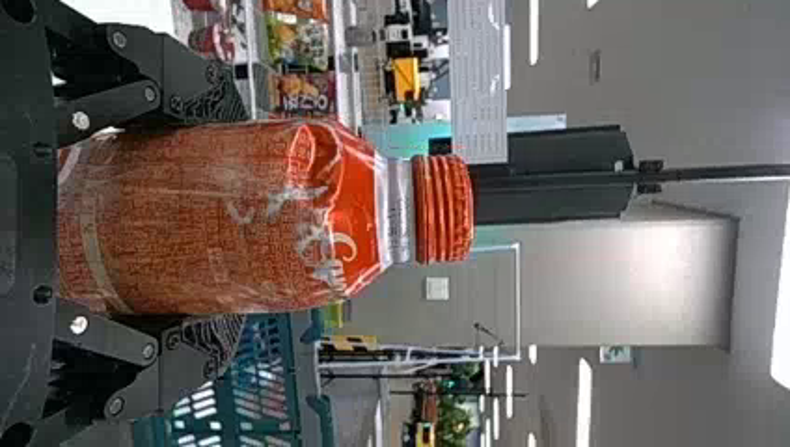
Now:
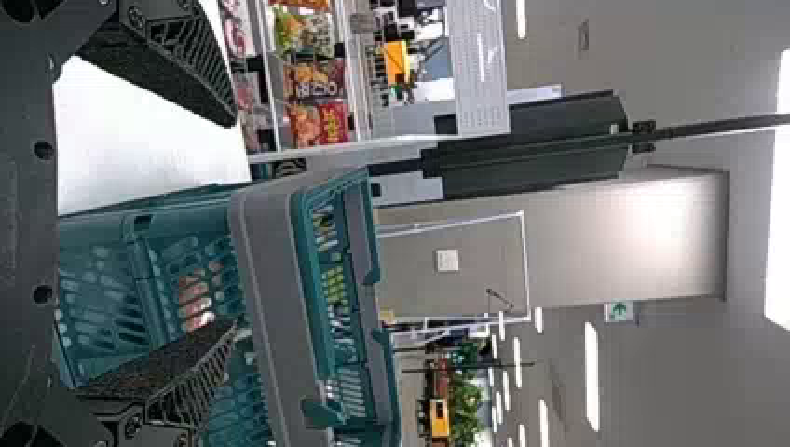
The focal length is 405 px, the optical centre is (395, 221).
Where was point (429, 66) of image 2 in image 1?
[440, 85]
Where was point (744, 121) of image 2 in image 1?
[755, 169]
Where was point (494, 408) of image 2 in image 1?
[483, 435]
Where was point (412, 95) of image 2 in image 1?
[421, 113]
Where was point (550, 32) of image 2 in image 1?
[562, 60]
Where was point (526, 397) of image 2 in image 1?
[516, 428]
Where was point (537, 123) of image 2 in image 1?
[539, 154]
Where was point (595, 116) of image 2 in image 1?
[599, 151]
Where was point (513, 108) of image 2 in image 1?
[513, 136]
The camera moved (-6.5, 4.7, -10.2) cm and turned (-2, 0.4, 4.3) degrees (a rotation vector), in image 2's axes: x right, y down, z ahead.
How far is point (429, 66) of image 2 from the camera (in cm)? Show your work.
Match in image 1: (440, 85)
Lens distortion: small
With the camera's turn undone = (440, 85) rotated by (2, -0.4, -4.3) degrees = (427, 66)
Parallax in x = 427 - 429 = -2 px, too small to triangulate
Estimated depth ~ 834.8 cm
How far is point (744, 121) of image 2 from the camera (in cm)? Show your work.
Match in image 1: (755, 169)
Lens distortion: small
With the camera's turn undone = (755, 169) rotated by (2, -0.4, -4.3) degrees = (747, 128)
Parallax in y = 128 - 121 = 7 px, too small to triangulate
Estimated depth ~ 139.0 cm
